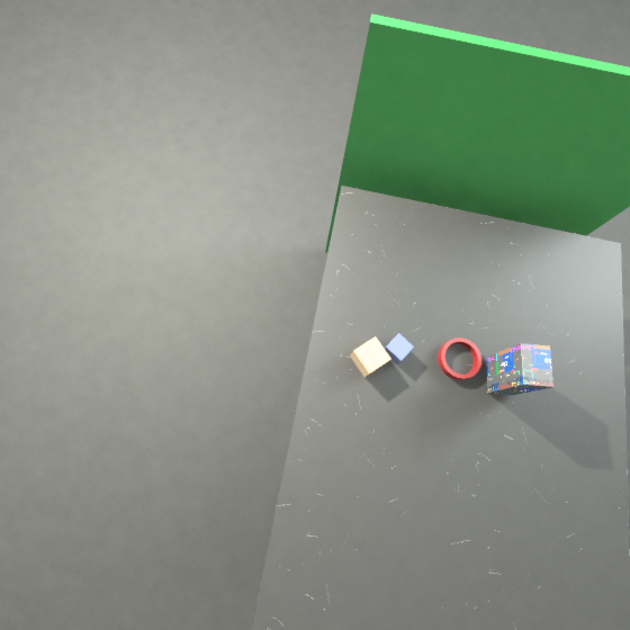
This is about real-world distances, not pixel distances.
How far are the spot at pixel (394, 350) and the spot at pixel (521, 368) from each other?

roughly 10.0 inches

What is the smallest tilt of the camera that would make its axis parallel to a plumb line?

roughly 17 degrees

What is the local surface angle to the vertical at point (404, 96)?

roughly 0 degrees

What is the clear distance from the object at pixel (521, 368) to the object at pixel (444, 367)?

roughly 0.9 inches

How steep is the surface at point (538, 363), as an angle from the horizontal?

roughly 0 degrees

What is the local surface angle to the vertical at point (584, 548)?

roughly 90 degrees

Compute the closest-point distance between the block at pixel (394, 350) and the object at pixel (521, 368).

roughly 7.2 inches

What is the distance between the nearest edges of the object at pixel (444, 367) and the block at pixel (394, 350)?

roughly 2.7 inches

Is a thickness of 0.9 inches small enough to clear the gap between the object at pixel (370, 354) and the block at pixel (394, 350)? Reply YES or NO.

NO

